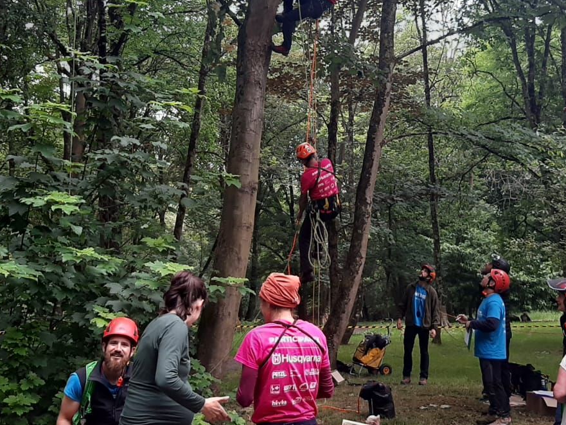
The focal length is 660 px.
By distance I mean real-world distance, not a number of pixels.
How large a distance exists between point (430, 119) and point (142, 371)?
450 inches

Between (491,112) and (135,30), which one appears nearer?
(135,30)

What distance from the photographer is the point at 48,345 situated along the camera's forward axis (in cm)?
547

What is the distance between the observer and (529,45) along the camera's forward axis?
53.2 feet

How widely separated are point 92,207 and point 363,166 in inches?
215

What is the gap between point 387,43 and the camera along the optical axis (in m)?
10.4

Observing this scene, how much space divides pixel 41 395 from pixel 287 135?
16.1m

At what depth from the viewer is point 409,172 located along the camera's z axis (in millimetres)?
18633

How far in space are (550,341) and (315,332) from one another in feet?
56.8

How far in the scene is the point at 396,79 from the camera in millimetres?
13955

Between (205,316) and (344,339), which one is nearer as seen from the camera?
(205,316)

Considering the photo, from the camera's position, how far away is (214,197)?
19.5m

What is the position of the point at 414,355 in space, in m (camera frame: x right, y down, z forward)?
(2.93, 3.17, 14.99)

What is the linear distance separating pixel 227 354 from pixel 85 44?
9.91 meters

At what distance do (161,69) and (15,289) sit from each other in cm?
1300

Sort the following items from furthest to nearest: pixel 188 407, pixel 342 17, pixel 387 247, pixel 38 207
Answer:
pixel 387 247, pixel 342 17, pixel 38 207, pixel 188 407

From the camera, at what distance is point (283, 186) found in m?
21.0

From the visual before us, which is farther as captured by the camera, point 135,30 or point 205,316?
point 205,316

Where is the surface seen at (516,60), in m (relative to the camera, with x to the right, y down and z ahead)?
(6.36, -4.13, 17.56)

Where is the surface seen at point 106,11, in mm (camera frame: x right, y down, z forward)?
(-2764, -3170, 10370)

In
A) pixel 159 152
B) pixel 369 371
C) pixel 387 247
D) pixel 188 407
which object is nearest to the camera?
pixel 188 407

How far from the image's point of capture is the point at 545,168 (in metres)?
11.1

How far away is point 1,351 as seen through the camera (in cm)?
549
